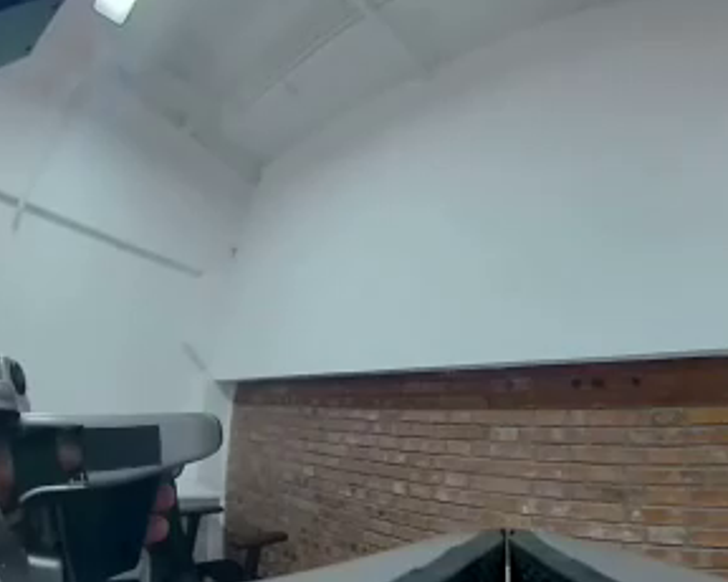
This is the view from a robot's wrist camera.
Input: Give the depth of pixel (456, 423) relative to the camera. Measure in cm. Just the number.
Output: 131.1
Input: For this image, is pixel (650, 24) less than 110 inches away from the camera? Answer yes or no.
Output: Yes
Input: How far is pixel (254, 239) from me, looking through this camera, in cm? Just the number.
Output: 281.4
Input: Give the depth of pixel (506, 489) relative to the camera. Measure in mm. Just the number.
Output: 1076
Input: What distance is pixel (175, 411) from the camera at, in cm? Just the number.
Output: 245.8
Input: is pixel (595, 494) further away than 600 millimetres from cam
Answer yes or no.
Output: Yes
